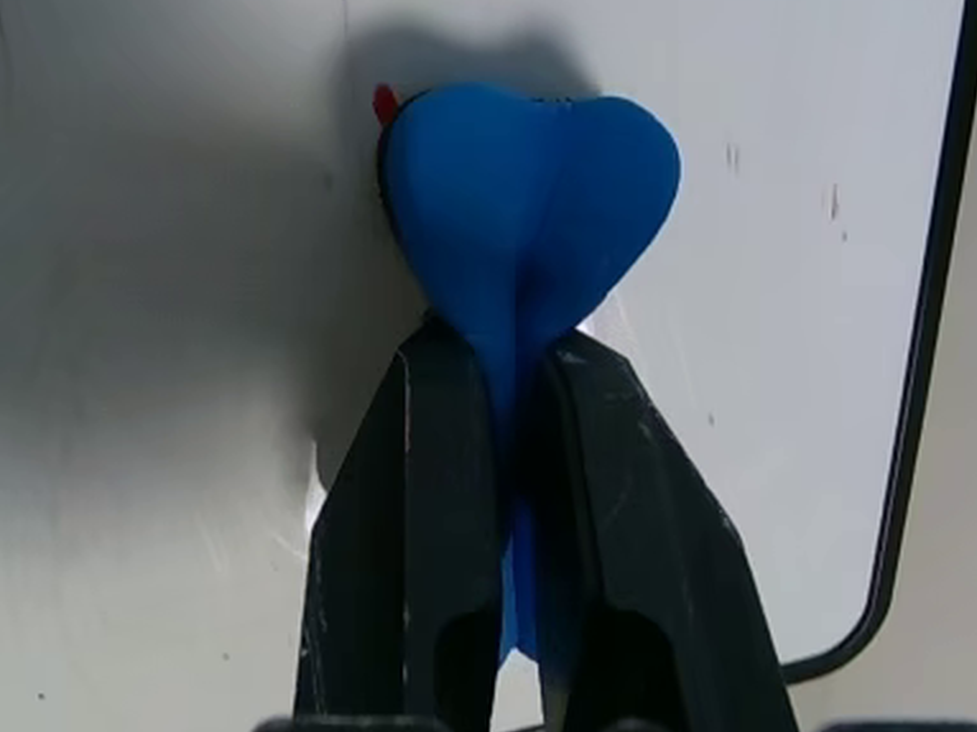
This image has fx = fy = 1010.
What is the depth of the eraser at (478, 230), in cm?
11.9
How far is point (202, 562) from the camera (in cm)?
13.7
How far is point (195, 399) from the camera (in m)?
0.13
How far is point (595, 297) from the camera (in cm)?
12.0
